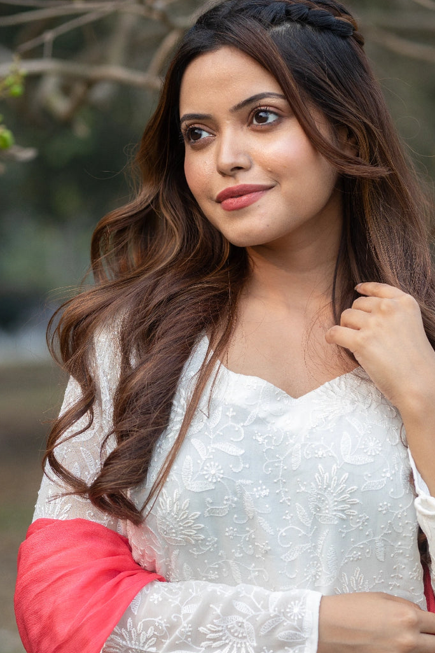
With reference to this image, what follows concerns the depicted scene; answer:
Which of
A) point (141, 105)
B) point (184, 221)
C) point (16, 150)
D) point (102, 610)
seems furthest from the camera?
point (141, 105)

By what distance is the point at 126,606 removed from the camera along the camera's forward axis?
1670 millimetres

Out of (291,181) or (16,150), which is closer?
(291,181)

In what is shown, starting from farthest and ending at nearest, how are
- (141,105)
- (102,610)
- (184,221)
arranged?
(141,105) > (184,221) > (102,610)

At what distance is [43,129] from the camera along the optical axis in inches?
154

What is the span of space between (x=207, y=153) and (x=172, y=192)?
0.90 feet

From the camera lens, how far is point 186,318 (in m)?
1.90

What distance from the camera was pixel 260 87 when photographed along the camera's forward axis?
174 cm

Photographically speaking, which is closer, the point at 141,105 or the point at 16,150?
the point at 16,150

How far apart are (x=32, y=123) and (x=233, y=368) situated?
2261 millimetres

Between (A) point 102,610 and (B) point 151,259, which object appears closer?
(A) point 102,610

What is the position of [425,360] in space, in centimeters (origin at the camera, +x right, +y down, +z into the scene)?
(35, 6, 166)

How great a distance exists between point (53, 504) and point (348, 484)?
0.54m

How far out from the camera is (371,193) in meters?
1.91

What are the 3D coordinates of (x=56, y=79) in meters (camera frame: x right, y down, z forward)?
(-0.54, -0.83, 3.46)

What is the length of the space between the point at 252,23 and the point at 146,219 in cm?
50

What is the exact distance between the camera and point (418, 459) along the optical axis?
163 cm

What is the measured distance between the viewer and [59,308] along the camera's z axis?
1.95 metres

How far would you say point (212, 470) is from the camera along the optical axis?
1.69m

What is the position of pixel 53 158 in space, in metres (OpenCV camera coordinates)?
(-1.32, -1.35, 8.28)

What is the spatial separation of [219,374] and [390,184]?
49 centimetres

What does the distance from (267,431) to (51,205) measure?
9534 millimetres

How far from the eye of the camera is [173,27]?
106 inches
